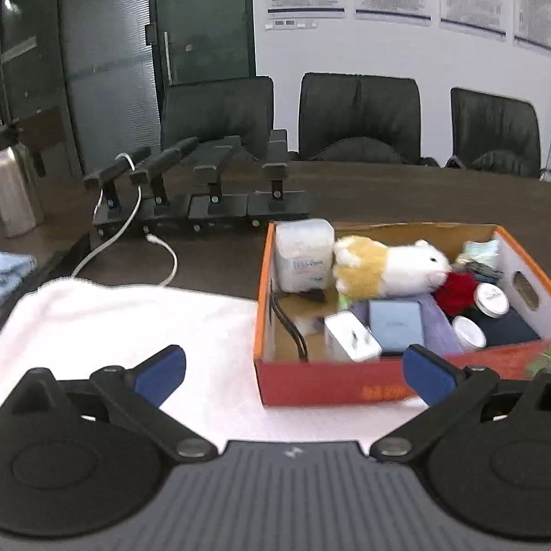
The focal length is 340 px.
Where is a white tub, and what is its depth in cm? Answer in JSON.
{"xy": [303, 253], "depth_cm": 38.3}
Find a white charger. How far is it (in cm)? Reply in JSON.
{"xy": [350, 338], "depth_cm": 28.2}
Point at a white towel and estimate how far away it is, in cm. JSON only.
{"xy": [114, 322], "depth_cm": 36.7}
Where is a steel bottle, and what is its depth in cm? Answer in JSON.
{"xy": [16, 189], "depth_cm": 56.8}
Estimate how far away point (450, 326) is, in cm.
32.0
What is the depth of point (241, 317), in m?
0.381
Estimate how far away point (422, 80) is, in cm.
228.7
